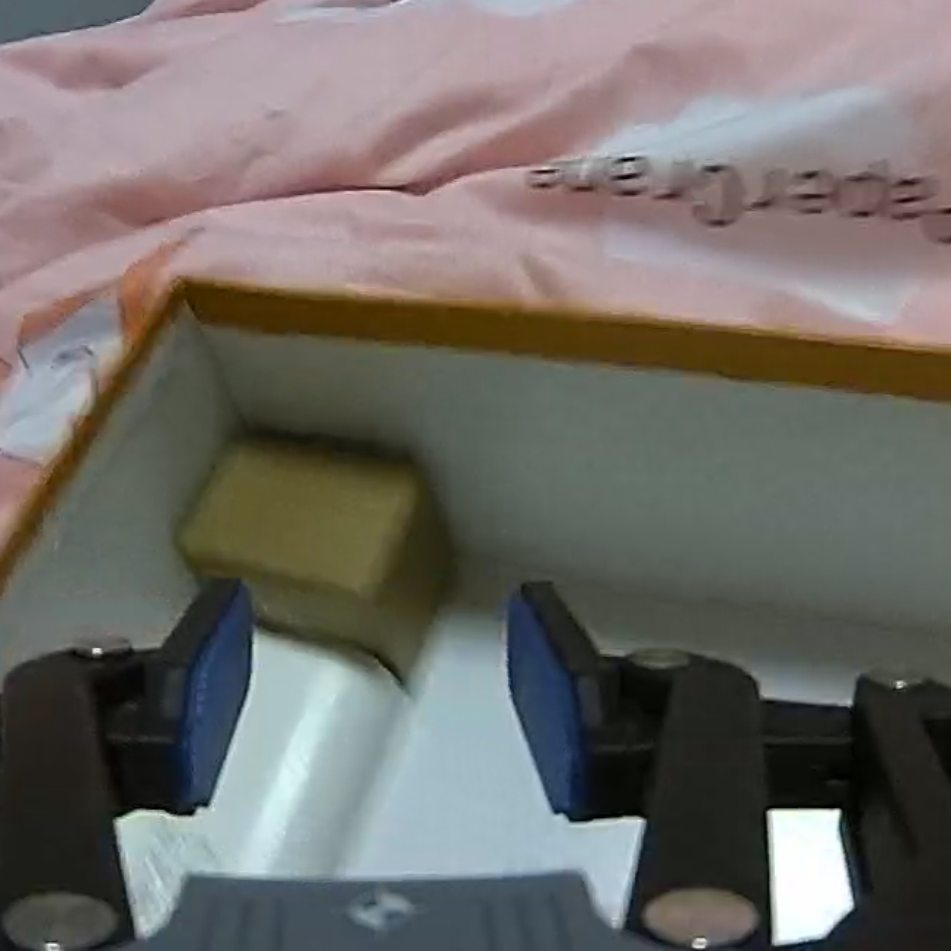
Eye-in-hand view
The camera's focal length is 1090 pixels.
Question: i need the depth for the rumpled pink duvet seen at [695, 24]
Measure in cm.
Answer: 43 centimetres.

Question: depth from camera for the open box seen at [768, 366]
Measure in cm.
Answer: The depth is 23 centimetres.

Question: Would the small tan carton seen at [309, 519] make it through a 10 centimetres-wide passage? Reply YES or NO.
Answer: YES

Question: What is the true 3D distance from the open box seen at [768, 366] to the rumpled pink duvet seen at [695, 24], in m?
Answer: Estimated: 0.25 metres.

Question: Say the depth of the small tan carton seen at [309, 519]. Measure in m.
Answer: The camera is 0.29 metres from the small tan carton seen at [309, 519].

